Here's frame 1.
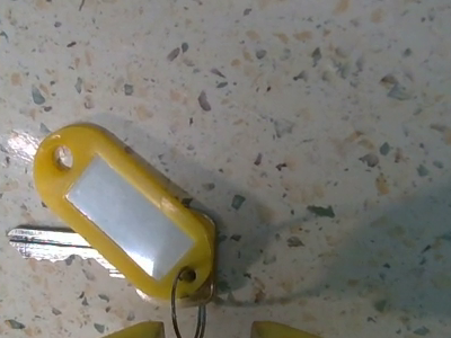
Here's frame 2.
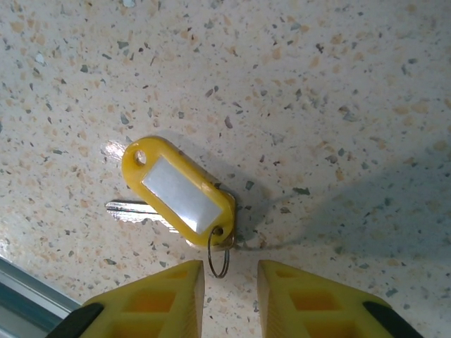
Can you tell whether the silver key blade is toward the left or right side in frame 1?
Left.
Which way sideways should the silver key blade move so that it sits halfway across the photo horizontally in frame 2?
Right.
